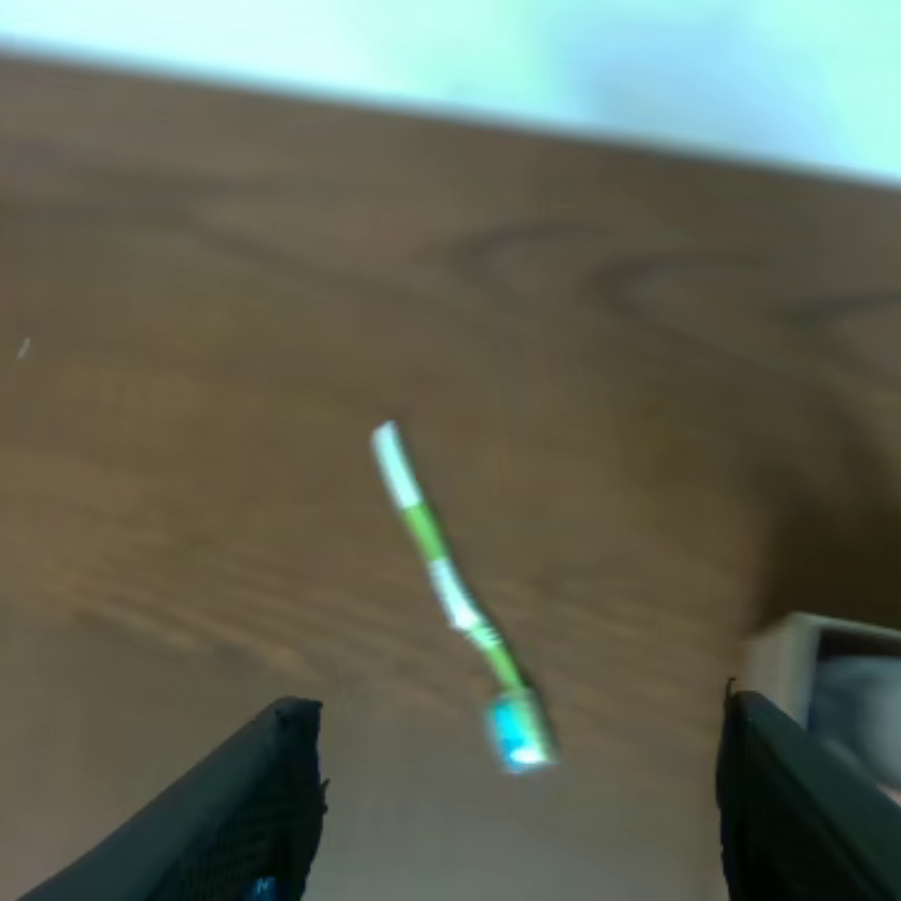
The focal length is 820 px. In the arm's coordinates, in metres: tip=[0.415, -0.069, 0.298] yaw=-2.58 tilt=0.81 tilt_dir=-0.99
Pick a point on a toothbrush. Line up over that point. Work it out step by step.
Toothbrush: pixel (514, 717)
Where the gripper would land: (511, 751)
Offset right in the image ≈ 0.002 m
Offset up in the image ≈ 0.016 m
Image right, in the arm's axes = (cos(yaw), sin(yaw)) = (cos(-2.58), sin(-2.58)) = (-0.846, -0.533)
Image up, in the arm's axes = (-sin(yaw), cos(yaw)) = (0.533, -0.846)
Move = offset right * image right + offset up * image up = 0.002 * (-0.846, -0.533) + 0.016 * (0.533, -0.846) = (0.007, -0.015) m
New position = tip + move = (0.415, -0.069) + (0.007, -0.015) = (0.422, -0.084) m
Length of the move = sqrt(0.007^2 + (-0.015)^2) = 0.017 m
Lined up to begin with (within 0.02 m)? 0.017 < 0.02, so yes
